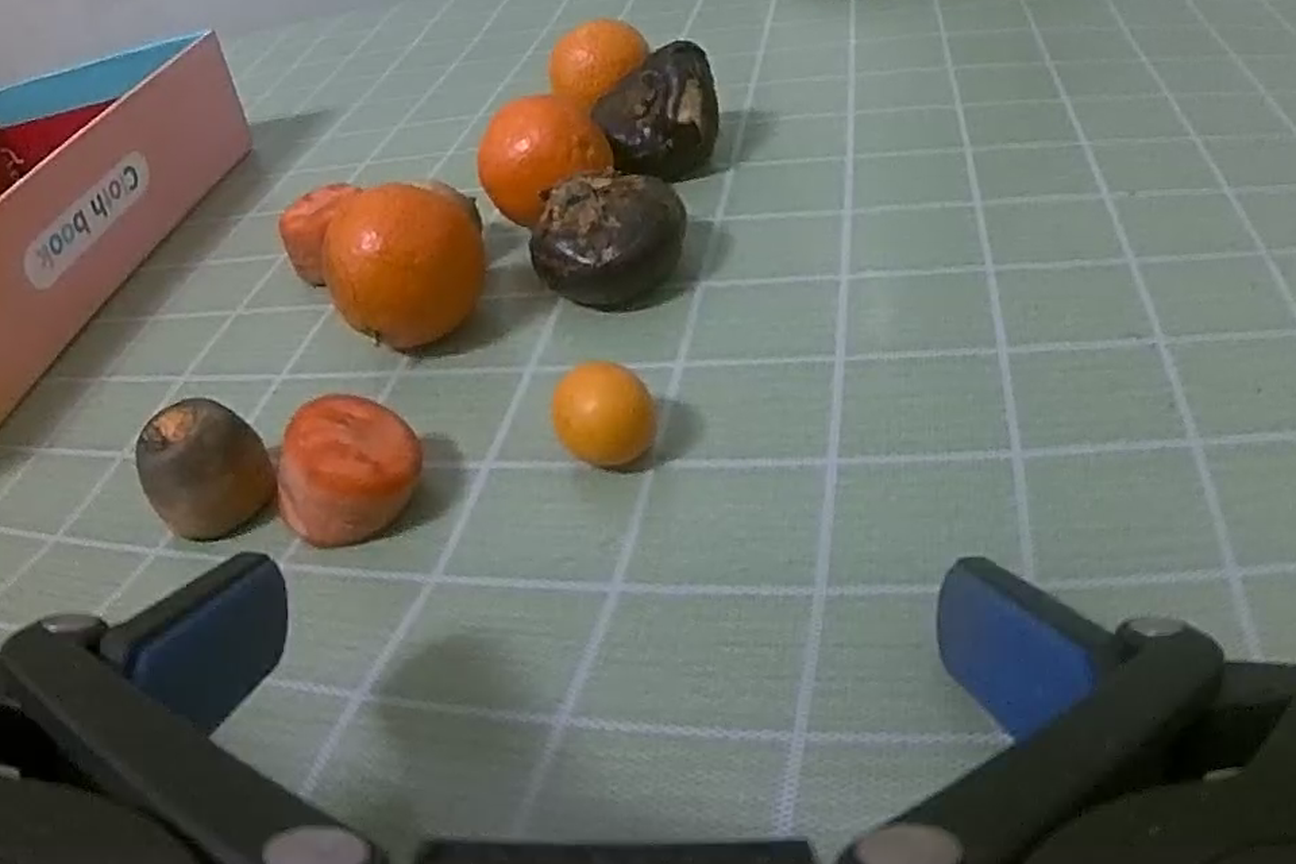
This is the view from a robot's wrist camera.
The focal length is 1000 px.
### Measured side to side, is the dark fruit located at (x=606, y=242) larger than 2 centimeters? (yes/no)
Yes

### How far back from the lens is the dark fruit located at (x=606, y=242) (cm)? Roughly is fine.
25

